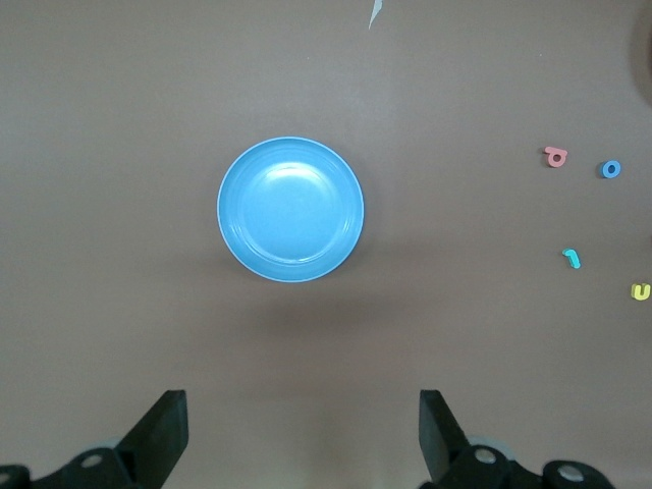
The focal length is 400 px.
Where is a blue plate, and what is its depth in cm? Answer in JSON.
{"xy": [290, 208], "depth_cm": 55.1}
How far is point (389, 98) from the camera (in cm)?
53.2
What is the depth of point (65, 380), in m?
0.60
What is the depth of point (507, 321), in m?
0.60
